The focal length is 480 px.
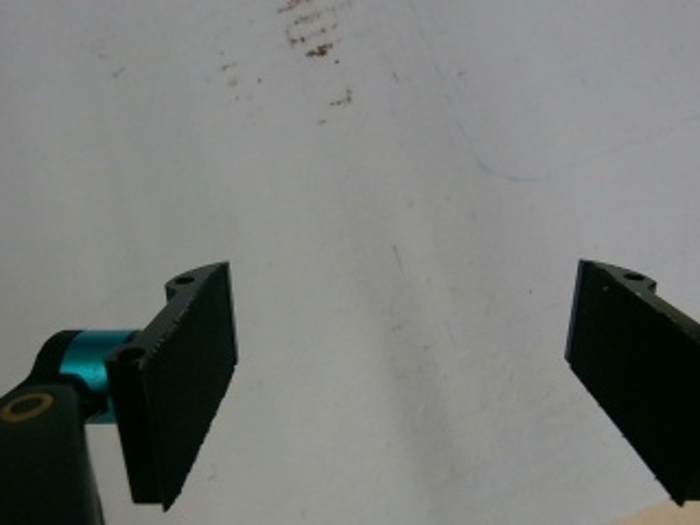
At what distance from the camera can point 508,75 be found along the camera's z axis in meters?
0.282

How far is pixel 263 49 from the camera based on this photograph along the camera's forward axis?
0.920 ft

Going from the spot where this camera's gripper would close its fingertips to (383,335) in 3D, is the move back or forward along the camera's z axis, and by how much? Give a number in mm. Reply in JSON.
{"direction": "forward", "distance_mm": 154}

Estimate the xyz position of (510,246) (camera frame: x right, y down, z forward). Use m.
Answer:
(0.092, -0.009, 0.273)

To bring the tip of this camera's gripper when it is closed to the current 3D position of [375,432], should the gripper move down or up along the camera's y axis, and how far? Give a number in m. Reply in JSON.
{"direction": "down", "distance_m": 0.087}

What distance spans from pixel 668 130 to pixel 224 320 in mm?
298

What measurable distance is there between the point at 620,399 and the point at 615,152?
0.239 m

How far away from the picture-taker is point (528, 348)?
26.7 cm

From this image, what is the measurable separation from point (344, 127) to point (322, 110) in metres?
0.017

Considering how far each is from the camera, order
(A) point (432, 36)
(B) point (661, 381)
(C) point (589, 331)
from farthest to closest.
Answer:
1. (A) point (432, 36)
2. (C) point (589, 331)
3. (B) point (661, 381)

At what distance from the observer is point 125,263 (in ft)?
0.876

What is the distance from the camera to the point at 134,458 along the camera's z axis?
67 millimetres

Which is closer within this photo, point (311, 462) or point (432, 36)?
point (311, 462)

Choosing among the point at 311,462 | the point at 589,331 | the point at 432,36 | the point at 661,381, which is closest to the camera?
the point at 661,381

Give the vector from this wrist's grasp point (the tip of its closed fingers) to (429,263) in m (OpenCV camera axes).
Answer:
(0.036, -0.006, 0.158)

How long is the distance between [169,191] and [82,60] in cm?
9.6

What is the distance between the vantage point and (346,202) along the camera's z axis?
27.3 centimetres

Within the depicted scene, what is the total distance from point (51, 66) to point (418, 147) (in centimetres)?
22.1

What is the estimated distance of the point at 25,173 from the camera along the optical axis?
27.1 cm

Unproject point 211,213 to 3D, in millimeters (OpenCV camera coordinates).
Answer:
(-79, -28, 271)

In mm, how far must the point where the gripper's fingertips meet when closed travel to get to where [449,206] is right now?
173

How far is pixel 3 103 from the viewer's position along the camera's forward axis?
0.275 metres

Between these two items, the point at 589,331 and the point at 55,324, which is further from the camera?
the point at 55,324

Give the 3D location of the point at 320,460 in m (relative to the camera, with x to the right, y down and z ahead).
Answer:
(-0.016, 0.108, 0.259)

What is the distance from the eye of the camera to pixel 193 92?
277 millimetres

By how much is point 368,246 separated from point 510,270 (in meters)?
0.082
